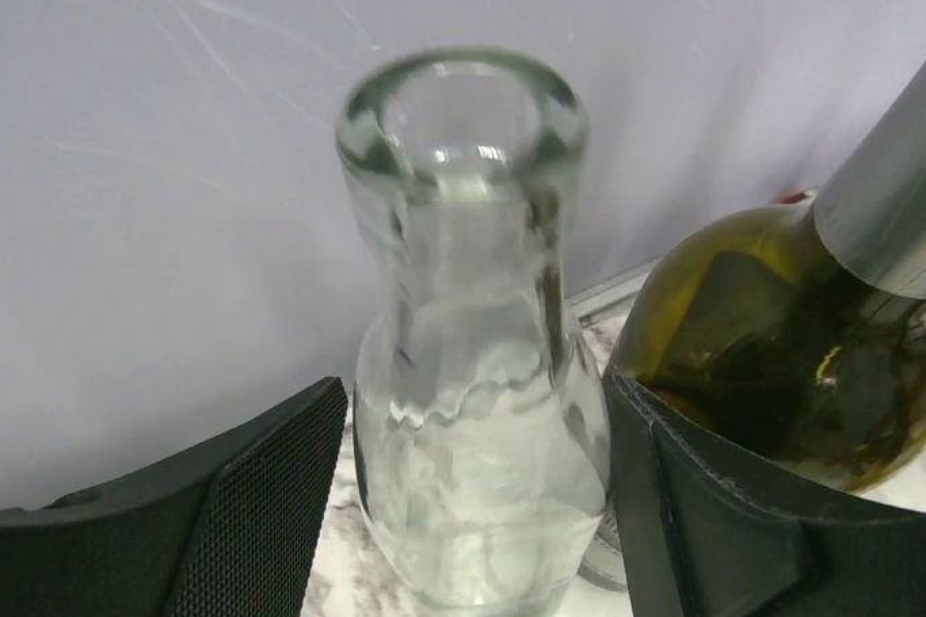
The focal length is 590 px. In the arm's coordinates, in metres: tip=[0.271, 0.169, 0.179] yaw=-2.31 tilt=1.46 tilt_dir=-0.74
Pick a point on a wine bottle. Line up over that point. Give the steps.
Wine bottle: at (780, 338)
Where the gripper would land: (471, 389)
Error right in the picture: about 0.057 m
Error up in the picture: about -0.009 m, ignoring height (the point only appears above the landing spot because of the viewpoint)
Picture right, in the arm's axes = (cos(yaw), sin(yaw)) = (cos(-2.31), sin(-2.31)) = (-0.674, -0.739)
Picture up, in the arm's axes = (-sin(yaw), cos(yaw)) = (0.739, -0.674)
Move = error right * picture right + error up * picture up = 0.057 * (-0.674, -0.739) + (-0.009) * (0.739, -0.674) = (-0.045, -0.036) m
New position = tip + move = (0.271, 0.169) + (-0.045, -0.036) = (0.226, 0.133) m
Distance to move = sqrt((-0.045)^2 + (-0.036)^2) = 0.058 m
Lined up already (within 0.02 m)? 0.058 >= 0.02, so no
